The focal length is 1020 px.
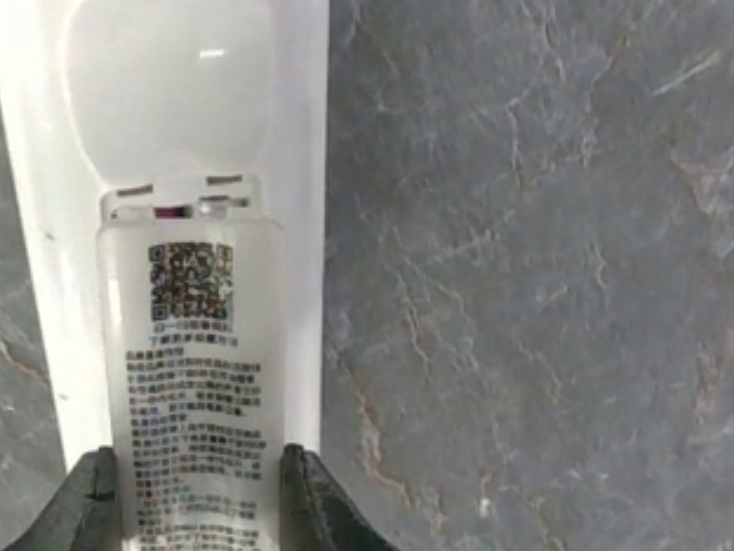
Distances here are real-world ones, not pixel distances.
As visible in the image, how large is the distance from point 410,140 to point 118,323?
71 millimetres

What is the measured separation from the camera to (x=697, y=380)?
0.788 feet

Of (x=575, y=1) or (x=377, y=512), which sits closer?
(x=575, y=1)

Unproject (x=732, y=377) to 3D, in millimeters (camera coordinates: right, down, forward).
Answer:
(81, 24, 243)

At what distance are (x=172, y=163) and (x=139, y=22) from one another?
0.063 feet

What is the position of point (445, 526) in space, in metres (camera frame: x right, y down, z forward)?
(0.018, 0.060, 0.244)

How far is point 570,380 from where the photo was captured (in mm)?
229

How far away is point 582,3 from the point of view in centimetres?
18.0

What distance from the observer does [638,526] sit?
0.871 feet

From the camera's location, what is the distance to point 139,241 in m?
0.130

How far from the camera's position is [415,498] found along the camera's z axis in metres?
0.235

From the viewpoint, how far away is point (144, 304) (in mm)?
134

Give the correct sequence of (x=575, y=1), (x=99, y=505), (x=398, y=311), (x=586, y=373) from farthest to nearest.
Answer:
(x=586, y=373), (x=398, y=311), (x=575, y=1), (x=99, y=505)

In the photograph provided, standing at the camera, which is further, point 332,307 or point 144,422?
point 332,307

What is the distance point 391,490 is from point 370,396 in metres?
0.030

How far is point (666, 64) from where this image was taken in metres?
0.191

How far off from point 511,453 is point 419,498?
0.076 ft

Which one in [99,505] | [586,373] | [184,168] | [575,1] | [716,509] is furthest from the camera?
[716,509]

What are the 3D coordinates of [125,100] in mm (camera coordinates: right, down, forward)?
(-33, -24, 136)

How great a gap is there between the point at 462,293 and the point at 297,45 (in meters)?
0.079

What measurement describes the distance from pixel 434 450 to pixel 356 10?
0.338 ft

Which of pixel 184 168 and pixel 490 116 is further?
pixel 490 116

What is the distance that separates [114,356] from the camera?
0.136 metres
